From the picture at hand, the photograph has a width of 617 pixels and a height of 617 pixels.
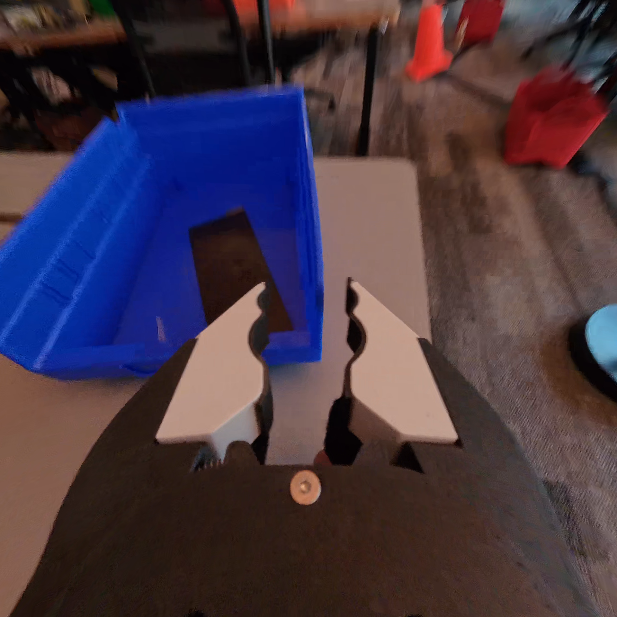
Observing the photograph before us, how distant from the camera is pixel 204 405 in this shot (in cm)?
6.9

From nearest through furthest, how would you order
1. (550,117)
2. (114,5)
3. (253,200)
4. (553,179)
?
1. (253,200)
2. (114,5)
3. (550,117)
4. (553,179)

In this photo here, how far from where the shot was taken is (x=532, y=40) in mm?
2568

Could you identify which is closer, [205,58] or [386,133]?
[205,58]

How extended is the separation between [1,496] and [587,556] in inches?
44.80

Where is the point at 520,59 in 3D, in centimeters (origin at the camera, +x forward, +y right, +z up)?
(234.9, 192.3, 226.1)

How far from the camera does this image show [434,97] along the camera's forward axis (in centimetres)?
207.3

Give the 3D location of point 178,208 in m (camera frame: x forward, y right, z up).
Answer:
(0.347, -0.175, 0.134)

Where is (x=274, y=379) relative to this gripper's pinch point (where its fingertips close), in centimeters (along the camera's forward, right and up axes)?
(6.5, -2.9, -7.4)

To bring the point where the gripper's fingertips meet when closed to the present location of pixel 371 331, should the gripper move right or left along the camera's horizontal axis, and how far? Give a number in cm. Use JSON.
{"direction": "right", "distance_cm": 2.3}

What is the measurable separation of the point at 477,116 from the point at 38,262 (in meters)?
2.564

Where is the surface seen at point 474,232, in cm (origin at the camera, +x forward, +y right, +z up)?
(125.2, 80.4, 36.8)

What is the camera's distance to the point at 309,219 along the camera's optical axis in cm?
18.5

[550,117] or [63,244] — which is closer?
[63,244]

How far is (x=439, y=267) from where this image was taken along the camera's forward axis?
116.0 cm

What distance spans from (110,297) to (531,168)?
2078 mm

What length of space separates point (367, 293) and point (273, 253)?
7.65 inches

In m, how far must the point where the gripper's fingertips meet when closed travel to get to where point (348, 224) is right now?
0.187

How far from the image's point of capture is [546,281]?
1.074m

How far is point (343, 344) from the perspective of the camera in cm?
22.9

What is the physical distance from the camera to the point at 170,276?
285 millimetres

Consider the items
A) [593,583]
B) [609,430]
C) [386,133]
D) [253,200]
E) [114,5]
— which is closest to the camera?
[253,200]

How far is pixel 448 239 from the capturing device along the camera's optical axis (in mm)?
1242

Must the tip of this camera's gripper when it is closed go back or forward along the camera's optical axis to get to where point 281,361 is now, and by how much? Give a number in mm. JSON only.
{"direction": "forward", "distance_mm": 40}

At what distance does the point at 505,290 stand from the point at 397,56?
9.723 feet

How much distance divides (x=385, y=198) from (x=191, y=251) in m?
0.249

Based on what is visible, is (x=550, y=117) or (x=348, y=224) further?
(x=550, y=117)
